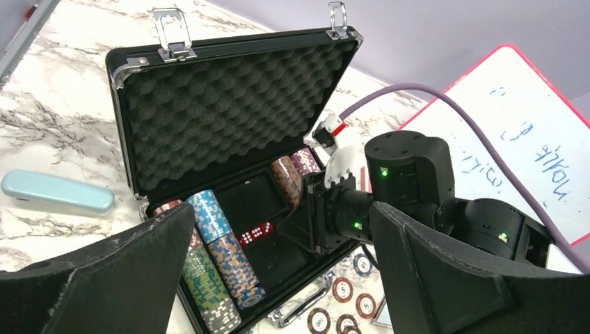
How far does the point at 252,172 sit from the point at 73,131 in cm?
25.4

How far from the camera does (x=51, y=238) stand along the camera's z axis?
35.5cm

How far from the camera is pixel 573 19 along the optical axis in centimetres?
61.5

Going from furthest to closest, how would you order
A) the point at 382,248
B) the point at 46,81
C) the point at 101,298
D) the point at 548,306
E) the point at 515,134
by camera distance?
the point at 515,134, the point at 46,81, the point at 382,248, the point at 101,298, the point at 548,306

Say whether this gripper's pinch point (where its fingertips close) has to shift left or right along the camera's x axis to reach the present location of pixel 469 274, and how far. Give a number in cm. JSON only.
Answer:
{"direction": "right", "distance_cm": 4.5}

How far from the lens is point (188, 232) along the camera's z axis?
0.456 feet

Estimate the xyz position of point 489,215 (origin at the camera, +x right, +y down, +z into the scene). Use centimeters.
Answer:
(16.8, 3.9, 26.2)

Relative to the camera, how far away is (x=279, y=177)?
489 mm

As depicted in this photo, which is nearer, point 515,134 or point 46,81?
point 46,81

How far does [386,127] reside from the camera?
0.715 m

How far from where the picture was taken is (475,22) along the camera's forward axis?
2.065ft

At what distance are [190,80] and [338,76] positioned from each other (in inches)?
8.91

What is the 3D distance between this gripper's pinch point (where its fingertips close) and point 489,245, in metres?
0.191

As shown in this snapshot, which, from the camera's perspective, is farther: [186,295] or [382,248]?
[186,295]

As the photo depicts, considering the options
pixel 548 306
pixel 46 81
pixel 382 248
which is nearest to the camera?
pixel 548 306

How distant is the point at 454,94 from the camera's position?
0.652 meters

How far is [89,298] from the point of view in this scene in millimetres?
72

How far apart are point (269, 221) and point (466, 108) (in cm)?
49.1

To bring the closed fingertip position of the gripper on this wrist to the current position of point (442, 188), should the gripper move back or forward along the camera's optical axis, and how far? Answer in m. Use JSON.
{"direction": "forward", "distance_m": 0.114}

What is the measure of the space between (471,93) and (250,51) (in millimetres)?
548

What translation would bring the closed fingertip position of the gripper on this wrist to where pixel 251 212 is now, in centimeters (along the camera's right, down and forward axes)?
(-6.5, 4.7, 32.4)

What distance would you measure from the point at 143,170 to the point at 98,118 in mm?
150

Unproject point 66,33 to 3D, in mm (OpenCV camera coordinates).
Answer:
(-354, -210, 456)

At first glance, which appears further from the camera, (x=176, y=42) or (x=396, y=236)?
(x=176, y=42)

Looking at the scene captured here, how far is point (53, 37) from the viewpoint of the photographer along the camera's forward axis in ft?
1.458

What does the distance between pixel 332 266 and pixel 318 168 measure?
0.532 feet

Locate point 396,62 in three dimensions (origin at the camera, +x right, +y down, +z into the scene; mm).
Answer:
(241, -263, 734)
